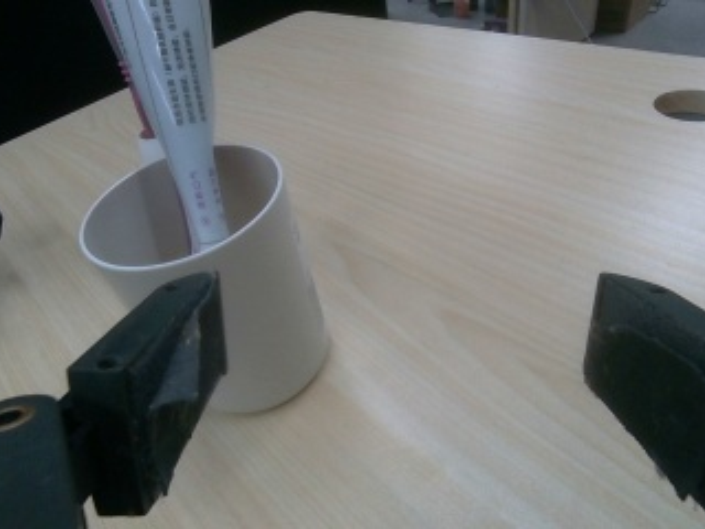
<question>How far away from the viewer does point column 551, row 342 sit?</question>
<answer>21.6 cm</answer>
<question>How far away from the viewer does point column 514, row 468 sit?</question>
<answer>17.9 cm</answer>
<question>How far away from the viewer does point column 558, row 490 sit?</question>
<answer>17.1 cm</answer>
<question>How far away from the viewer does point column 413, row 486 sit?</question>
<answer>18.1 cm</answer>
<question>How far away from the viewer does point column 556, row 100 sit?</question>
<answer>37.7 cm</answer>
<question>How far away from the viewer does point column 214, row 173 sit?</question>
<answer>17.6 cm</answer>
